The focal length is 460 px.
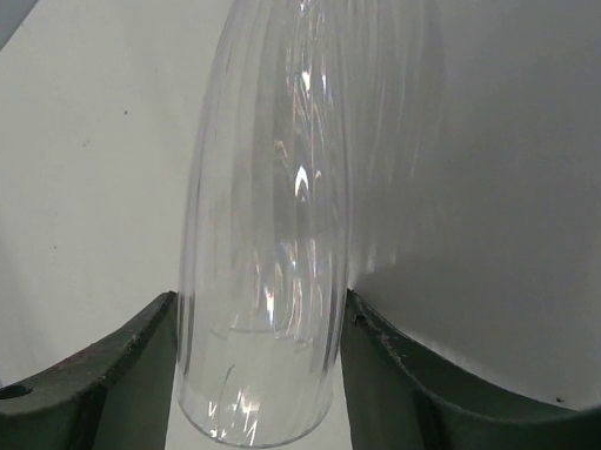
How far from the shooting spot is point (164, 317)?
0.115m

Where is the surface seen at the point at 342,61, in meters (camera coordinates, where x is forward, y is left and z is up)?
(0.123, -0.011, 0.043)

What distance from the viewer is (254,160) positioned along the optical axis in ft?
0.503

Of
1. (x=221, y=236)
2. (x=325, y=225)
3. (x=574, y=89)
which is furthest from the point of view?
(x=221, y=236)

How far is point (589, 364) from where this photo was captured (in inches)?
4.30

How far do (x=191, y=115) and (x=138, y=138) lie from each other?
0.138 feet

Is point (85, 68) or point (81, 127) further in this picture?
point (81, 127)

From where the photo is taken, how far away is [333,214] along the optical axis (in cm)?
14.1

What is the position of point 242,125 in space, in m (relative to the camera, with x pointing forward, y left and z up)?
(0.152, 0.019, 0.033)

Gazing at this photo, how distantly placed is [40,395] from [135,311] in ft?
0.668

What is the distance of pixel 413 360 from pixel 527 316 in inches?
1.63

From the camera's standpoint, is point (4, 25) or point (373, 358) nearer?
point (373, 358)

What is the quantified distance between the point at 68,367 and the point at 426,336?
0.097 meters

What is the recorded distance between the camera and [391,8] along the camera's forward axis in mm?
111

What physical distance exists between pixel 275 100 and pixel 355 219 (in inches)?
1.69

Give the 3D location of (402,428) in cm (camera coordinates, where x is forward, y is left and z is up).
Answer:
(8.2, -1.8, -3.7)

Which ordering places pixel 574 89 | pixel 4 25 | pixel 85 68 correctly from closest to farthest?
pixel 574 89 < pixel 85 68 < pixel 4 25

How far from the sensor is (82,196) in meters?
0.256

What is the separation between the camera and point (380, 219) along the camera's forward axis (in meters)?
0.132

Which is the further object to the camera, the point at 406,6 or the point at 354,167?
the point at 354,167

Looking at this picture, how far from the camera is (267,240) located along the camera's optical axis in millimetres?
161

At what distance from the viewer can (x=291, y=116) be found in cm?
13.8
